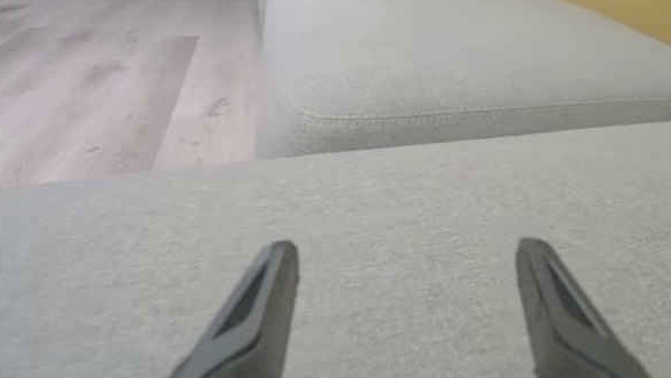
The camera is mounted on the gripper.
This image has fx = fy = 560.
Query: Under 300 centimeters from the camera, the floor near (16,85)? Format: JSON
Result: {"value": true}
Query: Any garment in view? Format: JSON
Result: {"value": false}
